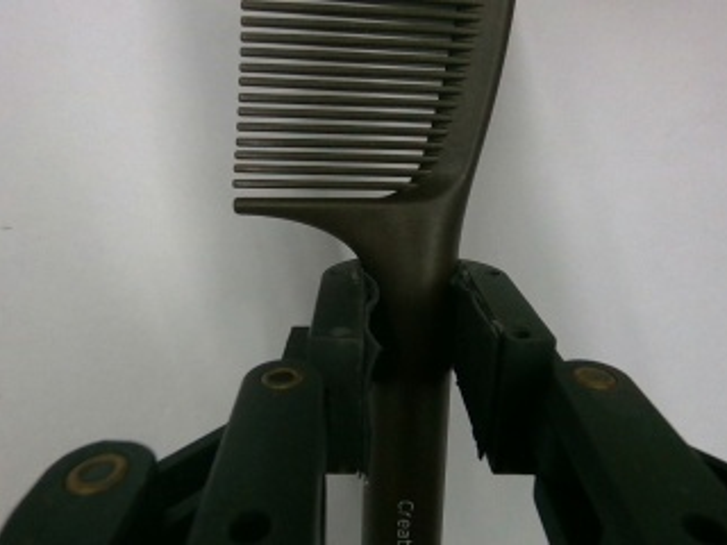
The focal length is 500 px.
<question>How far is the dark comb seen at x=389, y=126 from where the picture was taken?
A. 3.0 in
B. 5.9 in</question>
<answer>A</answer>
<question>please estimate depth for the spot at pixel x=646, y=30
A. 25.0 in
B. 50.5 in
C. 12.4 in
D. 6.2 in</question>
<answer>D</answer>
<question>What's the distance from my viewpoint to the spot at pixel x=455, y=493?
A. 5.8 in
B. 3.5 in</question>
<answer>A</answer>
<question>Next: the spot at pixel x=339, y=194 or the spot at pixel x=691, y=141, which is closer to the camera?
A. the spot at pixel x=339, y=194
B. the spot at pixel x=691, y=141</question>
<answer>A</answer>
